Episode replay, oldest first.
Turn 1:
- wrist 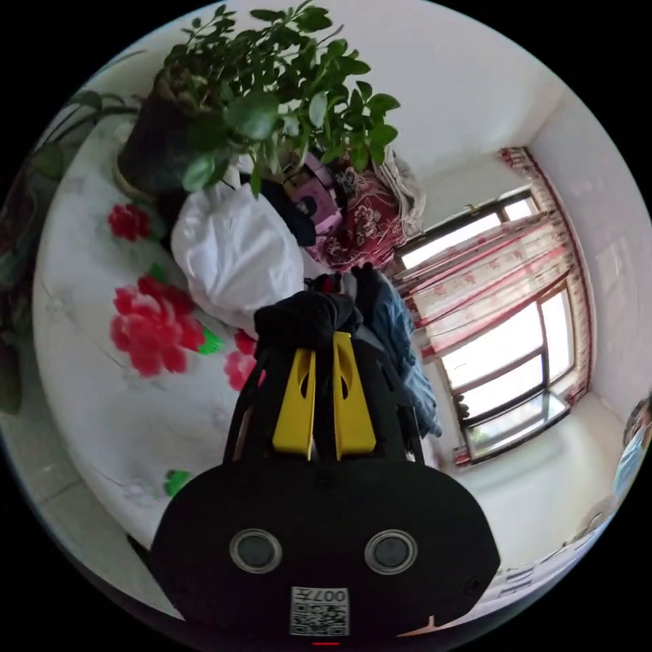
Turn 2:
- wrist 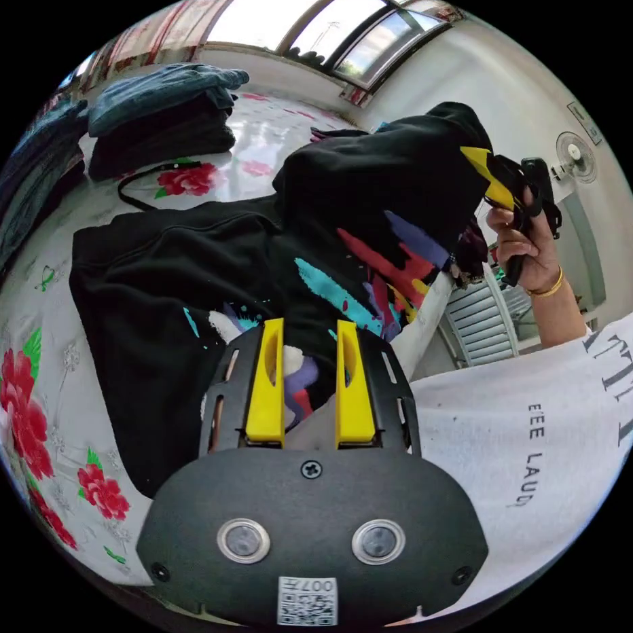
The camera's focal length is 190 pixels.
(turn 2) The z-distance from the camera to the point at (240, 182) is 0.334 m.
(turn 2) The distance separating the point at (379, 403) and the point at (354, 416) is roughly 0.012 m.
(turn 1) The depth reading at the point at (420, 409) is 0.707 m.
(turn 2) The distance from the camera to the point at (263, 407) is 0.068 m.
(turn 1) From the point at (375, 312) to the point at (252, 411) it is 0.739 m.
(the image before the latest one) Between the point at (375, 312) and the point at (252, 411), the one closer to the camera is the point at (252, 411).
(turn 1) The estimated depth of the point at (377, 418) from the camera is 0.070 m.
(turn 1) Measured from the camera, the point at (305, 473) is 0.047 m away.
